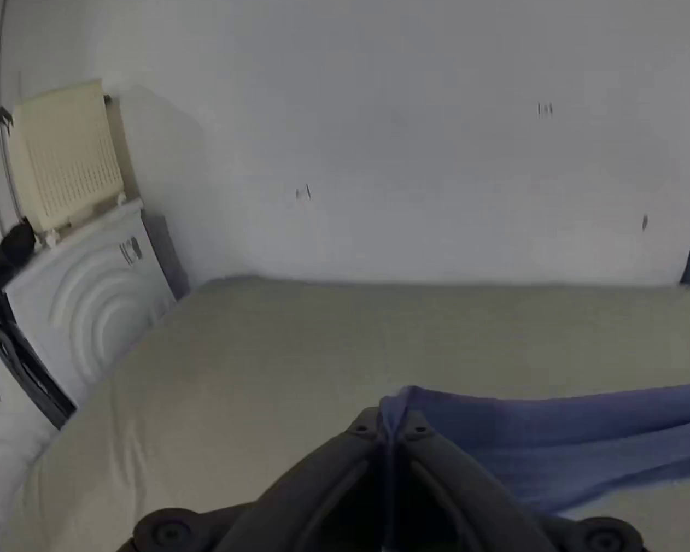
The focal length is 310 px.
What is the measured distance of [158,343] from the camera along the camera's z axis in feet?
2.49

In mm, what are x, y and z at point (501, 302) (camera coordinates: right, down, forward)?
(378, 65, 688)

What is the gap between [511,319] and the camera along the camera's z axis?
62.4cm

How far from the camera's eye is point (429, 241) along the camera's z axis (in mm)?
805

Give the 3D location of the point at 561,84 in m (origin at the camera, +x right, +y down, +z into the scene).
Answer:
(0.476, -0.450, 0.502)

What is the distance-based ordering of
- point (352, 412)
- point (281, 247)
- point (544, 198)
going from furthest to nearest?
1. point (281, 247)
2. point (544, 198)
3. point (352, 412)

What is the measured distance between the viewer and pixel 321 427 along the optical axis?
0.48 meters

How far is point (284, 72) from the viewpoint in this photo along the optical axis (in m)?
0.70

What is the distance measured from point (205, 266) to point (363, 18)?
0.97 m

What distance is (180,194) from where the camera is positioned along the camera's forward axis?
1.00 metres

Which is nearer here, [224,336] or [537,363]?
[537,363]

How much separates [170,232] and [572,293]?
4.500ft

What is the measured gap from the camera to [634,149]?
49.3 centimetres

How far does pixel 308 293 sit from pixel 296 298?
0.124 ft

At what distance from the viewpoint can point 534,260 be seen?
0.73m

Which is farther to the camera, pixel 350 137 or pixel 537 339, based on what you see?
pixel 350 137

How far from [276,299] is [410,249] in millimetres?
403

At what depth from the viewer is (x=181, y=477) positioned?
40.9 cm

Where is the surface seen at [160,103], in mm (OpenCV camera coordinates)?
(-649, -577, 845)

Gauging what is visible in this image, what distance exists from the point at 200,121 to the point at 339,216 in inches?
21.37

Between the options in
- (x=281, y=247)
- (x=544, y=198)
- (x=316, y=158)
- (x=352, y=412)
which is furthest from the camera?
(x=281, y=247)

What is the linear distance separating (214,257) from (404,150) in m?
0.77
